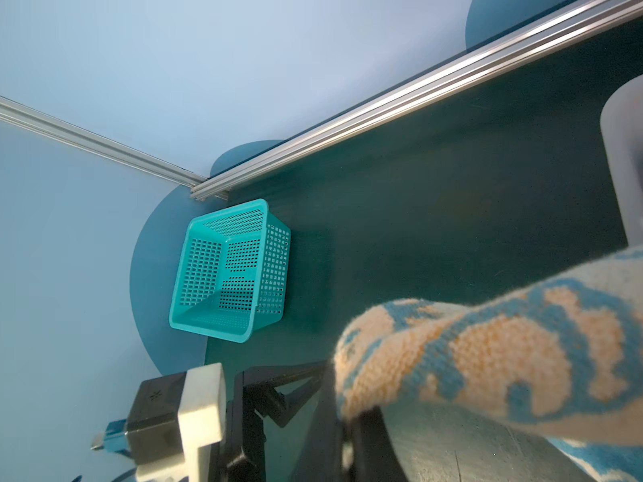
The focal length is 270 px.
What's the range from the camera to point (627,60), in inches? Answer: approx. 11.7in
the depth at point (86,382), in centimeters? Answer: approx. 64.5cm
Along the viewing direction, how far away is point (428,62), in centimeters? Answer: approx. 39.7cm
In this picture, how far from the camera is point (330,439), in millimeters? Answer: approx. 65mm
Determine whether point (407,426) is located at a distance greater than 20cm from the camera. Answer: yes
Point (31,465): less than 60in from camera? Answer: yes
